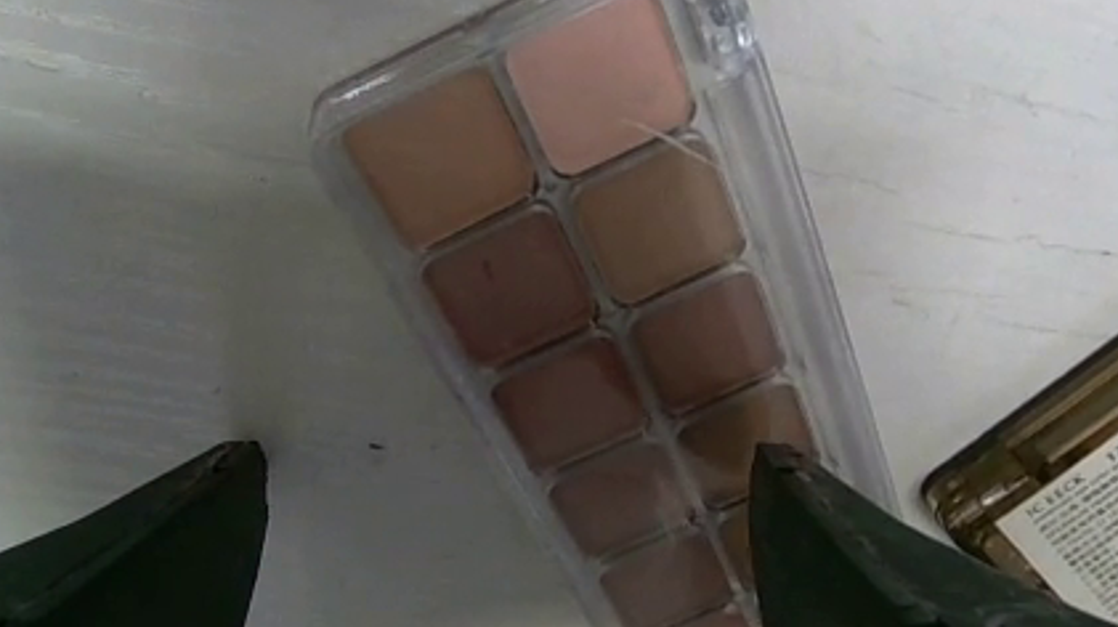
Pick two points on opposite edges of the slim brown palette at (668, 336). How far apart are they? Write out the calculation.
Real size ≈ 5.4 cm
Edges: (483, 429), (820, 261)
Size in pixels = √((820 - 483)² + (429 - 261)²) = 377 px
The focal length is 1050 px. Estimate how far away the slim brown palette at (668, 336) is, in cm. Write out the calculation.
Distance = focal length · real size / size in pixels = 1050 · 5.4 / 377 = 15.0 cm
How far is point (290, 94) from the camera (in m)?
0.123
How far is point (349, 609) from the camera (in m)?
0.169
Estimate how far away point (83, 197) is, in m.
0.125
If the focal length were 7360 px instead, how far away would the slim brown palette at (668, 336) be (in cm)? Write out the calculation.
Distance = focal length · real size / size in pixels = 7360 · 5.4 / 377 = 105.4 cm
